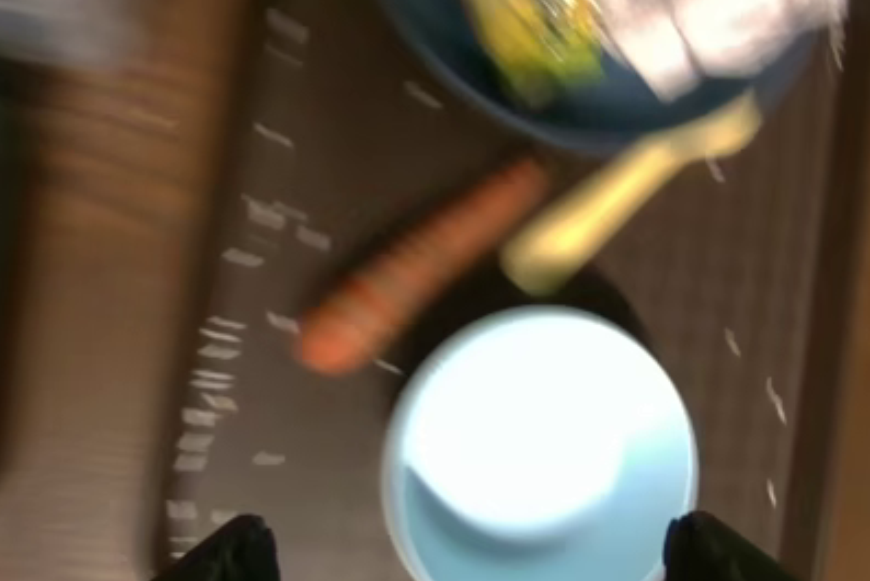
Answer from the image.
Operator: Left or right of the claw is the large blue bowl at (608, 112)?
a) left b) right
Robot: b
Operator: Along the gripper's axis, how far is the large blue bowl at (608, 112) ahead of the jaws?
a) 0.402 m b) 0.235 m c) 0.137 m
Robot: b
